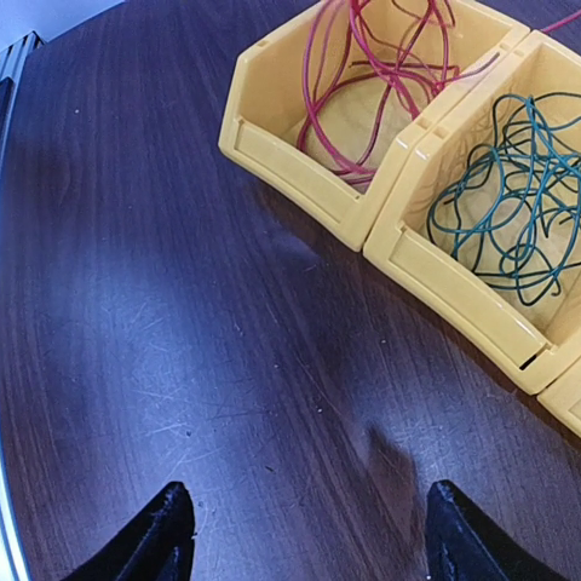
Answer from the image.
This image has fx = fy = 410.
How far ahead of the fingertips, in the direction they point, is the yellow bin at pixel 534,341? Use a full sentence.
Looking down the gripper's axis, the fingertips are behind the yellow bin at pixel 534,341 by 85 mm.
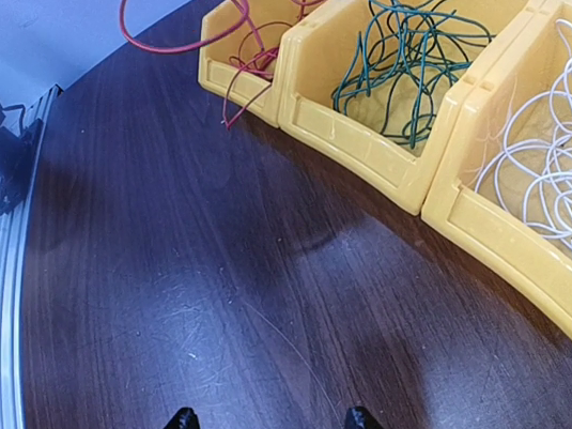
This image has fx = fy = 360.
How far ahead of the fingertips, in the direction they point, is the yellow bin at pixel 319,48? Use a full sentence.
Looking down the gripper's axis, the fingertips are behind the yellow bin at pixel 319,48 by 188 mm.
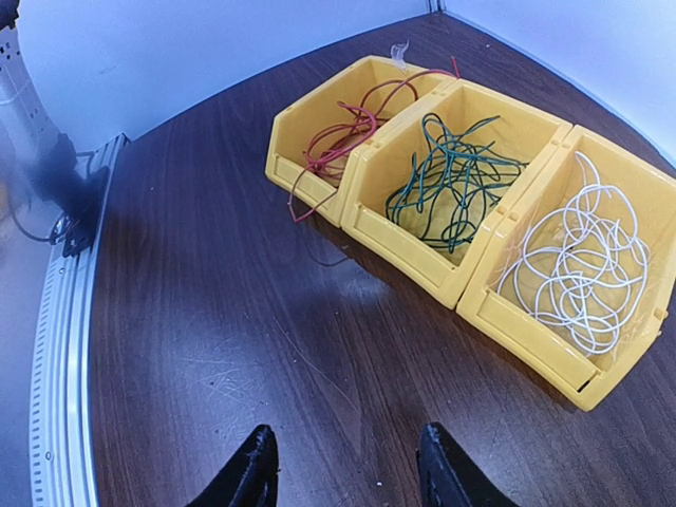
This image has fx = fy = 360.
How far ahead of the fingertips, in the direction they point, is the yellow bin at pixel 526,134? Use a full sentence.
Looking down the gripper's axis, the fingertips are behind the yellow bin at pixel 526,134 by 241 mm.
